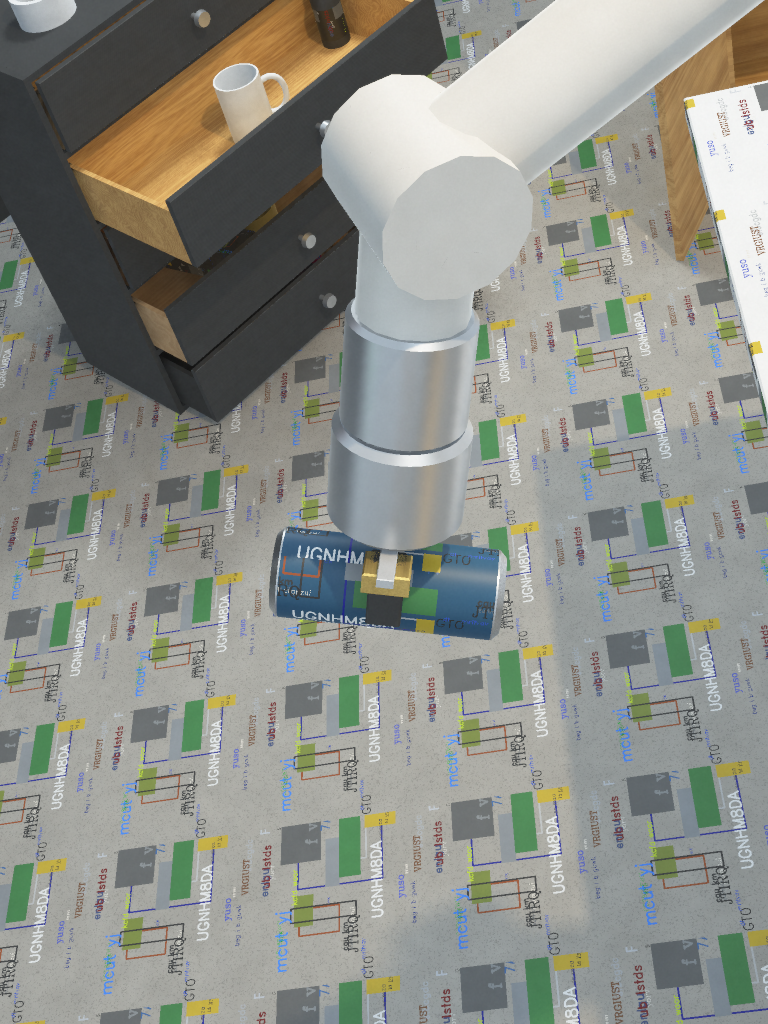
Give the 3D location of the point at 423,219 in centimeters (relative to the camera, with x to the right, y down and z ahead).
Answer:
(1.8, -13.6, 71.8)

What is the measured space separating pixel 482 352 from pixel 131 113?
2.358ft

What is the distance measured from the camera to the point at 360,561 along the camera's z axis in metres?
0.881

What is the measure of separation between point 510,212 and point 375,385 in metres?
0.115

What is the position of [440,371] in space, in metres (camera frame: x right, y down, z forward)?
(0.029, -0.071, 0.783)

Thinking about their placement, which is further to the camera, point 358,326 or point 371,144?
point 358,326

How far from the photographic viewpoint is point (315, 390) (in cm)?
275.1

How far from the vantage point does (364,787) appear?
2.177 m

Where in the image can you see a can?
(432, 603)

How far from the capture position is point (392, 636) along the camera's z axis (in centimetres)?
234.4

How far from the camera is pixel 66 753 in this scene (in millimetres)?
2343

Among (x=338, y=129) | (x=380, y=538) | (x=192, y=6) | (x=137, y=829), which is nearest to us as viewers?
(x=338, y=129)

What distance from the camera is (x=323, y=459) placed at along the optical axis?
263.1 cm

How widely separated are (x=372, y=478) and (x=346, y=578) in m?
0.084

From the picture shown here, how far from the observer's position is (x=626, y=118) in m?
3.064

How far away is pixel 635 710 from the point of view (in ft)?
7.072

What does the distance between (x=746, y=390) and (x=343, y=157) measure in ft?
6.092

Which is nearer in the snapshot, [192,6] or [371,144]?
[371,144]
